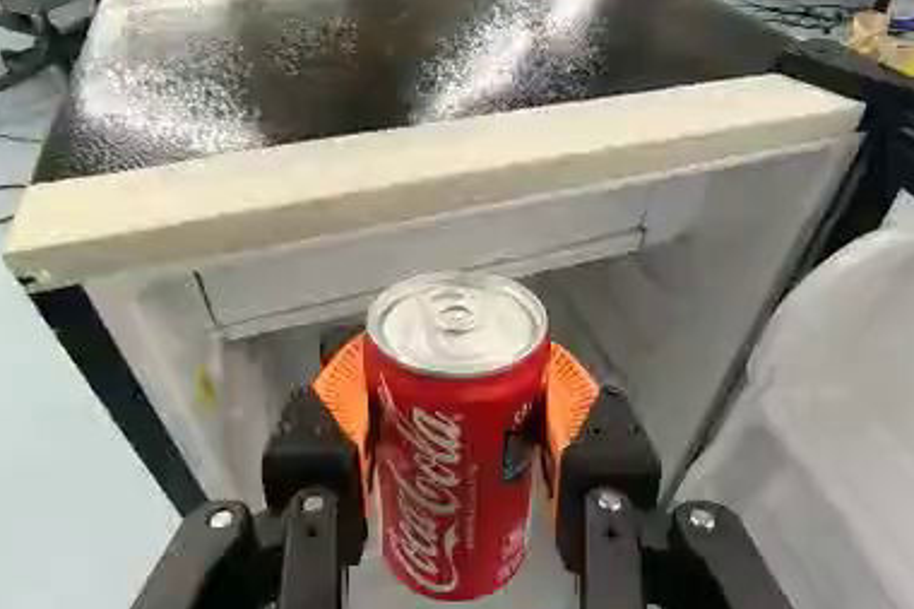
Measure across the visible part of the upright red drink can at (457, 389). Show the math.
True size ≈ 11.9 cm
Opposite edges: (457, 273), (457, 600)
Size in pixels = 600 − 273 = 327 px
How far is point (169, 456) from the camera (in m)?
0.342
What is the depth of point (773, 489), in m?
0.410
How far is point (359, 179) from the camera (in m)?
0.262
